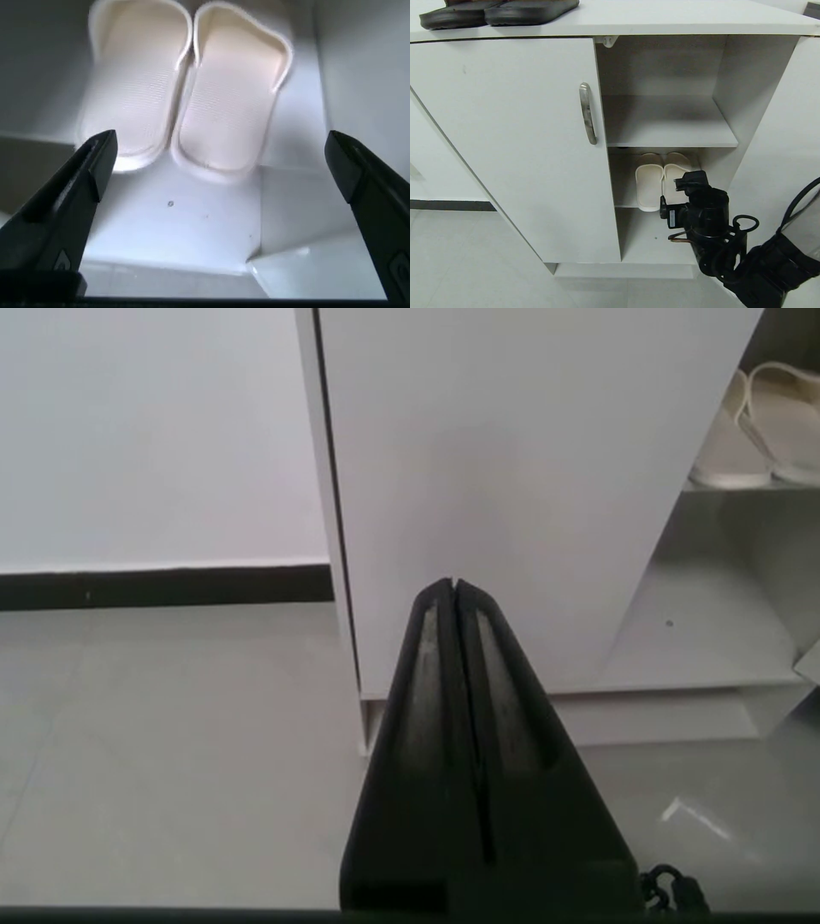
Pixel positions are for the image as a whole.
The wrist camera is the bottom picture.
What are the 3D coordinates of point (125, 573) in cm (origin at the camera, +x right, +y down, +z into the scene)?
(-35.4, -5.2, 69.2)

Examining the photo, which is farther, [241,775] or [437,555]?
[241,775]

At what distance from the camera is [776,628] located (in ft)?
1.865

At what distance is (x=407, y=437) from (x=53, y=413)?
0.435 m

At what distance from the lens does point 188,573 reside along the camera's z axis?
2.285 feet

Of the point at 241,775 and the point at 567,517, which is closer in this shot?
the point at 567,517

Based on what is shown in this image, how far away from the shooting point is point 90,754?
0.619 metres

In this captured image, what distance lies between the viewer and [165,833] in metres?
0.569

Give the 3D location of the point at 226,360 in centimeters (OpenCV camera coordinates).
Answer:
(-17.1, -23.8, 51.9)

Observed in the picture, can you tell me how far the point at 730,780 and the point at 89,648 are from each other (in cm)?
78.2

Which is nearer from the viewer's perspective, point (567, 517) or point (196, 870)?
point (567, 517)

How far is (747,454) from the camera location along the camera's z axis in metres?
0.415

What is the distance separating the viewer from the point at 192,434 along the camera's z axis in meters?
0.573

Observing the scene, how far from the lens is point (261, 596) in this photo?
2.386 feet

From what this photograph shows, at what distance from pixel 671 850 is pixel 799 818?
153 millimetres

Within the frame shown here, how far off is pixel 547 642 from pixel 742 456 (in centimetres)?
20.0

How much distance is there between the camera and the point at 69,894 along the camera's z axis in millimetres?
527

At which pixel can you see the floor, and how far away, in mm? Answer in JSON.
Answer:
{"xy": [684, 811], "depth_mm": 598}
